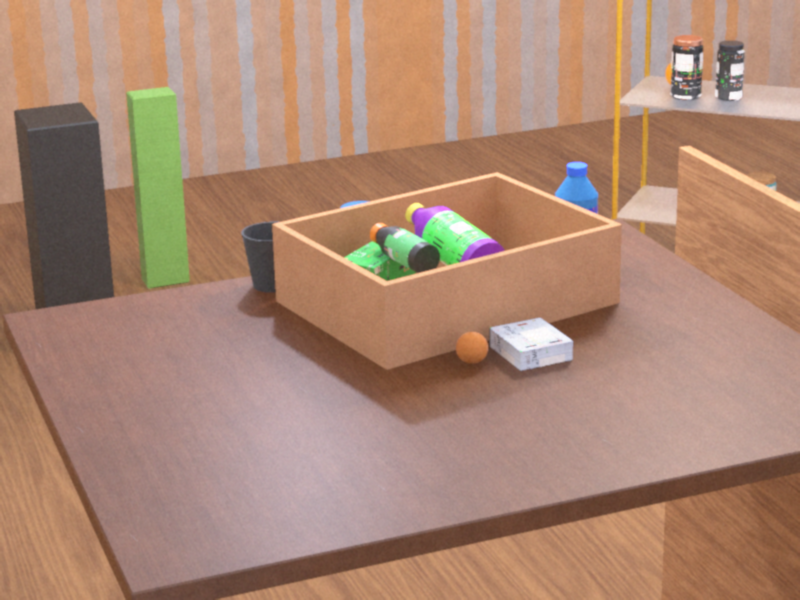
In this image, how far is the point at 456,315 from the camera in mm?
2360

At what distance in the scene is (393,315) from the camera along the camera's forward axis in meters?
2.301

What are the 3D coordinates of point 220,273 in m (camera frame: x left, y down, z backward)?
(0.524, -0.077, -5.090)

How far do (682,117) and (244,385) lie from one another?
4.449m

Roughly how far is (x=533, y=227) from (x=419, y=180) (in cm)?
322.9

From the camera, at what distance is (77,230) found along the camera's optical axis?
4453 mm

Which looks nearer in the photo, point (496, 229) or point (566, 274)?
point (566, 274)

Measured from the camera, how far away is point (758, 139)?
6203mm

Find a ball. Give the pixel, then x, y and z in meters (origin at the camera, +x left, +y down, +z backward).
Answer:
[472,347], at (-0.096, 0.063, -2.309)

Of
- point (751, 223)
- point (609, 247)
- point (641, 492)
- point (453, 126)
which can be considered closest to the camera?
point (641, 492)

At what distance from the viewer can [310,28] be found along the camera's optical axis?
5919 mm

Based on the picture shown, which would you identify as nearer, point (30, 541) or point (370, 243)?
point (370, 243)

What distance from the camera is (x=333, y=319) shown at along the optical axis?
2.419 m

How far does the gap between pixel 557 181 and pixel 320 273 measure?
346.9cm

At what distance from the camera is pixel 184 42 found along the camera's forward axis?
5769mm

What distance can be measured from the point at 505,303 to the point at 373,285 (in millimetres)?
208

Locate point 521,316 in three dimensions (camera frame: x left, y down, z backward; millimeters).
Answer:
(-169, 23, -2426)

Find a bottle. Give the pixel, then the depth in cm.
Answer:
[450, 234], 241.9 cm

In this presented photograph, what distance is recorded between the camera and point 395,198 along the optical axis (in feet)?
8.551
